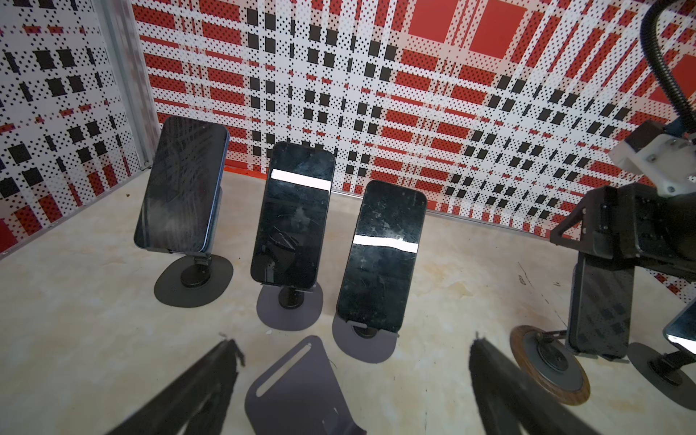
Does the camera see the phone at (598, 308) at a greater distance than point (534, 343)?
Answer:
No.
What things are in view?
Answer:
There are several phones on stands, an empty stand, a robot arm or gripper on the right, a pale tabletop and perforated panels.
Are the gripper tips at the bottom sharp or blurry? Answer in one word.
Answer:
Blurry
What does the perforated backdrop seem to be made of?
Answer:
It seems to be made of thin sheet material, perhaps metal or plastic, full of holes.
